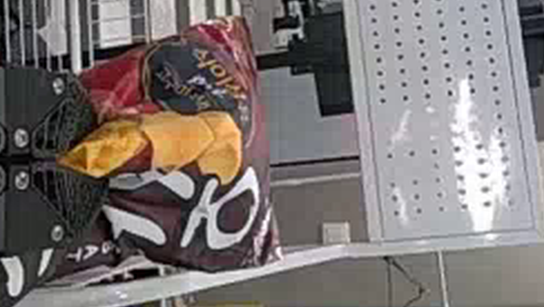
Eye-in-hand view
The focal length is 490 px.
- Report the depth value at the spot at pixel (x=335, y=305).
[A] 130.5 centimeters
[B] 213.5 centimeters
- B
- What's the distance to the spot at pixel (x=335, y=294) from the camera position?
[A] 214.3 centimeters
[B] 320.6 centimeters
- A
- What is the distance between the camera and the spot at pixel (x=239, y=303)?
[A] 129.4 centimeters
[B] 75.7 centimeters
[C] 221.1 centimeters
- C
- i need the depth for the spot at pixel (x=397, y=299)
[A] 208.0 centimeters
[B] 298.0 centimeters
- A
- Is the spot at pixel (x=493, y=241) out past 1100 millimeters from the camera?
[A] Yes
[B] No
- B
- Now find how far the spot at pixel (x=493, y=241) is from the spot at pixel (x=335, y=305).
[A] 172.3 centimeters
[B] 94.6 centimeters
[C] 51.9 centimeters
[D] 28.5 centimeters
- A
